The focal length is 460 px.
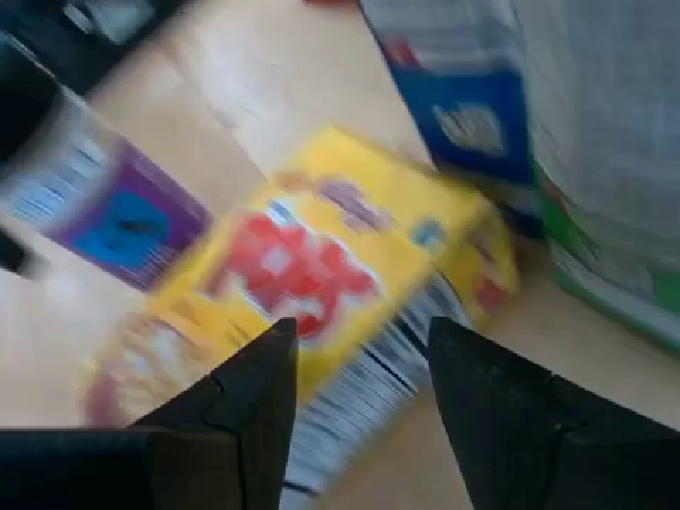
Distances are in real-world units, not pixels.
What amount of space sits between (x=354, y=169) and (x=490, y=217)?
0.047 metres

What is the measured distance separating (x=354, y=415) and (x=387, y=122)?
5.08 inches

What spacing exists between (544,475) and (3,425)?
261 mm

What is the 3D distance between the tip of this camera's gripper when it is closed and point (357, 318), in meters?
0.007

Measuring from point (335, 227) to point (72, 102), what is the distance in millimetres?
94

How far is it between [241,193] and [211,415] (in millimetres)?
177

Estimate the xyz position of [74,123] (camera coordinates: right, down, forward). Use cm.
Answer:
(-8.3, -4.1, 13.9)

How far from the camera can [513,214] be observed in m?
0.139

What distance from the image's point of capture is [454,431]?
0.301 feet

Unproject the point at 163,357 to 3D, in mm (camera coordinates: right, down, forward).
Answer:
(-56, 33, 142)

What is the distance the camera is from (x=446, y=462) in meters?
0.125

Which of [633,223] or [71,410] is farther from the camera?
[71,410]

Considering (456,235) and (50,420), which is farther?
(50,420)

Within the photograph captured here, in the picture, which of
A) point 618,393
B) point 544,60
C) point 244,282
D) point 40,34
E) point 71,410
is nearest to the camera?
point 544,60

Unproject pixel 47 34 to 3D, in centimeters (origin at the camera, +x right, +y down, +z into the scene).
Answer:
(-24.2, -18.3, 36.6)

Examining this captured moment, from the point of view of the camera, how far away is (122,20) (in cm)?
38.7

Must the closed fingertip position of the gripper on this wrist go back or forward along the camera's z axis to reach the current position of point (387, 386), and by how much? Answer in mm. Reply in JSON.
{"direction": "forward", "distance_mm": 20}

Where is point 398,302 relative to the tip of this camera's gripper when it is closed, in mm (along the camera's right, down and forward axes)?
(9, -7, 5)

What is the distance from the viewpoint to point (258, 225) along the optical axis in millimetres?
146

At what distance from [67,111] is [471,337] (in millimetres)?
135

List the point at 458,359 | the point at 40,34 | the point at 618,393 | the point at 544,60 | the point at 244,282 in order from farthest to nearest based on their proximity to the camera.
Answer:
the point at 40,34
the point at 244,282
the point at 618,393
the point at 458,359
the point at 544,60

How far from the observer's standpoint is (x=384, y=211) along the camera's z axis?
13.1 cm

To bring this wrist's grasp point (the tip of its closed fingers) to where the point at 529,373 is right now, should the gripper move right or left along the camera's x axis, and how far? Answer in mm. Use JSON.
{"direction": "right", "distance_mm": 26}

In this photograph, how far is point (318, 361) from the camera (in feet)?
0.378

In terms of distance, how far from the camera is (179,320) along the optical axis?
144mm

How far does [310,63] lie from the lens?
0.257 metres

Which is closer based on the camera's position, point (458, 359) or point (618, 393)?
point (458, 359)
